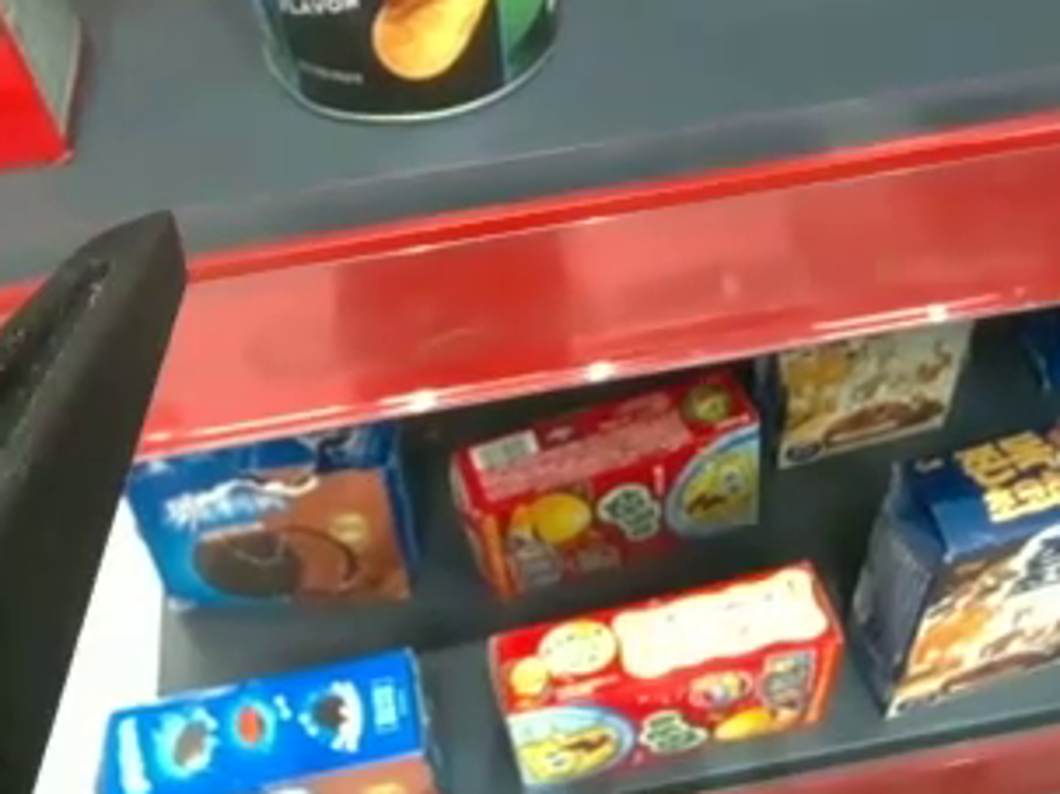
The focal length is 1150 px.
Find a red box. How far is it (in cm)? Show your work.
Pixel: (669, 676)
Edges: (505, 715), (842, 635)
Size in the image = sqrt((842 - 505)^2 + (715 - 635)^2) = 346 px
True size ≈ 14.3 cm
Depth = focal length * true size / size in the image = 1150 * 14.3 / 346 = 47.5 cm
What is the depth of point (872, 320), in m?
0.237
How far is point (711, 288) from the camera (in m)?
0.227
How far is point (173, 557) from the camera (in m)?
0.550
